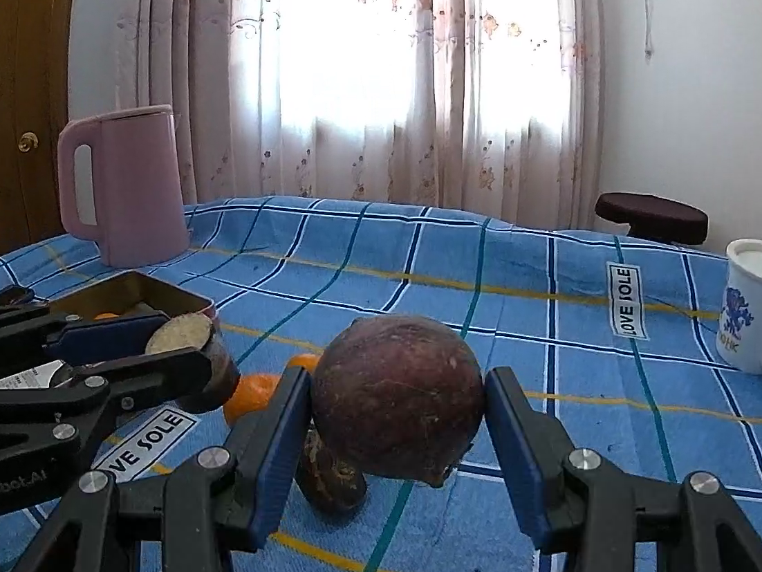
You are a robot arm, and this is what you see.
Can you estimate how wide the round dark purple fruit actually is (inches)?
About 2 in across.
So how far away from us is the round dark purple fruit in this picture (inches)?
That's 4 in.
